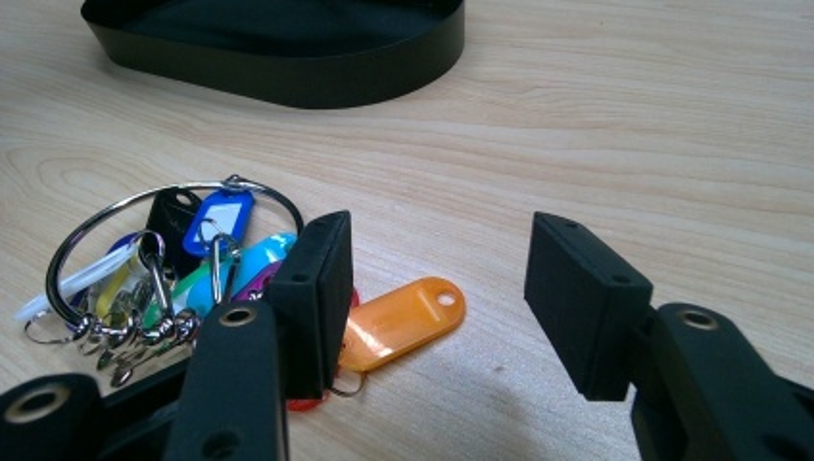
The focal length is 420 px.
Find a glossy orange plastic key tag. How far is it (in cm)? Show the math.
Pixel: (411, 315)
Edges: (384, 294), (410, 348)
Apparent size = sqrt((410 - 384)**2 + (348 - 294)**2) = 60 px
Actual size ~ 2.1 cm
Distance from the camera = focal length * actual size / apparent size = 420 * 2.1 / 60 = 14.7 cm
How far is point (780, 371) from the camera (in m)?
0.12
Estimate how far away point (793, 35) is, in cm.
24.5
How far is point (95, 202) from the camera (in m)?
0.20
